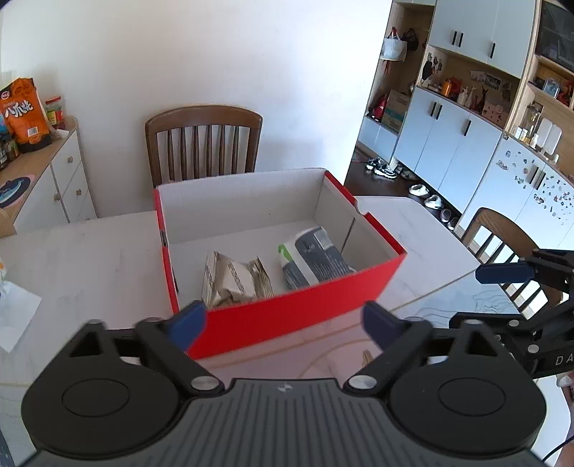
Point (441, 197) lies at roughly 2.14 m from the camera.
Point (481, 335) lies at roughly 0.07 m from the camera.
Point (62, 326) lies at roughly 0.26 m from the camera.
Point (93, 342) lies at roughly 0.07 m from the camera.
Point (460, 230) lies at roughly 1.94 m from the camera.
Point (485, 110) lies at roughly 1.58 m from the camera.
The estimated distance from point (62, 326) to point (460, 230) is 2.48 m.
